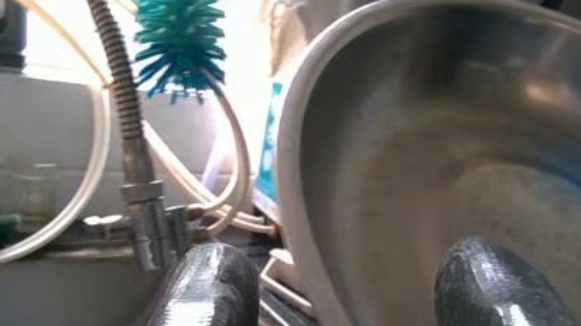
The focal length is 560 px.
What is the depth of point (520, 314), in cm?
7.2
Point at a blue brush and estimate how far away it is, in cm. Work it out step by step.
Location: (180, 16)
Opposite edges: (136, 0), (222, 0)
Size in pixels = 222 − 136 = 86 px
Physical size ≈ 5.1 cm
Depth = focal length × physical size / size in pixels = 560 × 5.1 / 86 = 33.2 cm
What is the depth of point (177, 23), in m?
0.329
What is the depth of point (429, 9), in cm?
17.6
